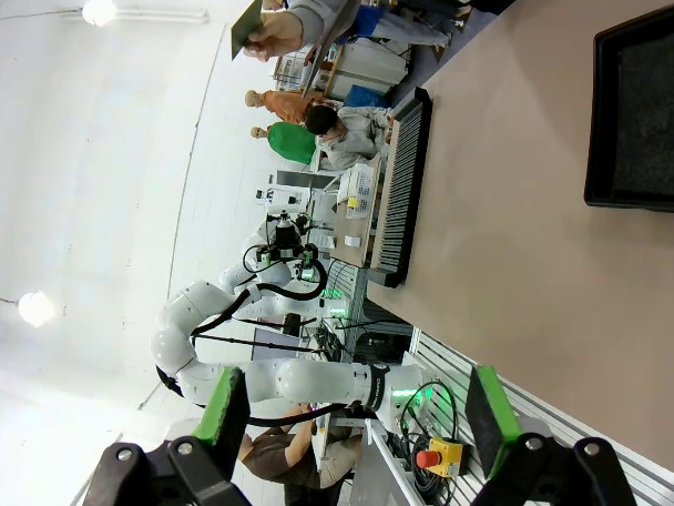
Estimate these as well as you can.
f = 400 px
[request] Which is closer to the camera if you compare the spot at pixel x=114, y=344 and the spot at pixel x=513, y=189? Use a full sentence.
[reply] Checking the spot at pixel x=114, y=344 against the spot at pixel x=513, y=189, the one with less depth is the spot at pixel x=513, y=189.
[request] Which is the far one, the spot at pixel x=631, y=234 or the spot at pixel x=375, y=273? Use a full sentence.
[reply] Between the spot at pixel x=631, y=234 and the spot at pixel x=375, y=273, the one lying at greater depth is the spot at pixel x=375, y=273.
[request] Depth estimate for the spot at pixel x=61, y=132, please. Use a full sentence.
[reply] The spot at pixel x=61, y=132 has a depth from the camera of 463.3 centimeters.
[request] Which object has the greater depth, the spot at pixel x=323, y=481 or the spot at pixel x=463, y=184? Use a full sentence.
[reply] In this photo, of the spot at pixel x=323, y=481 and the spot at pixel x=463, y=184, the more distant one is the spot at pixel x=323, y=481.
